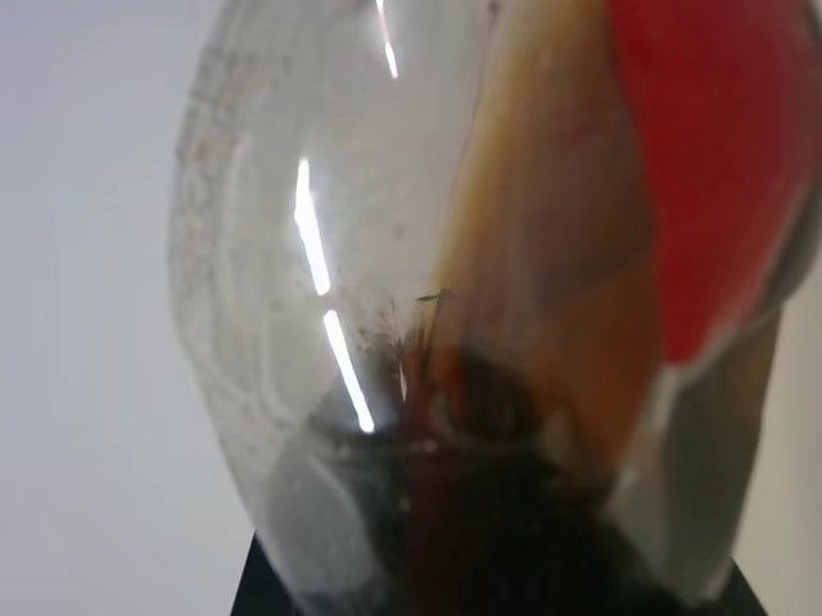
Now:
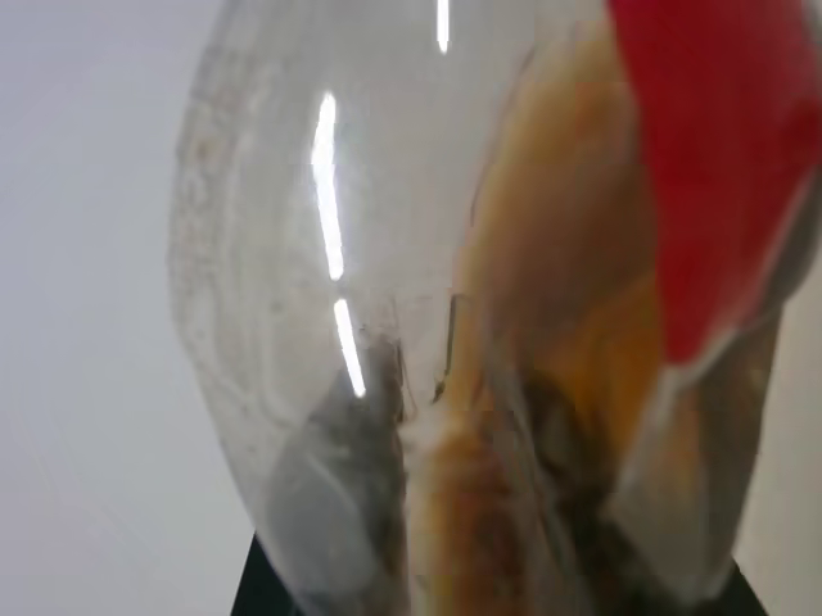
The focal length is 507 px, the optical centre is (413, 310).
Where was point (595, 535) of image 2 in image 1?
on the gripper
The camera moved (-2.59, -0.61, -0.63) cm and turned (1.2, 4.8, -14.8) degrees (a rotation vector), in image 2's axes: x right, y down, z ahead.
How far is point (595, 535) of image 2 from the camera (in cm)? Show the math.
Same point in image 1: it moves with the camera, so can't triangulate
Depth by eye ≈ 7.1 cm
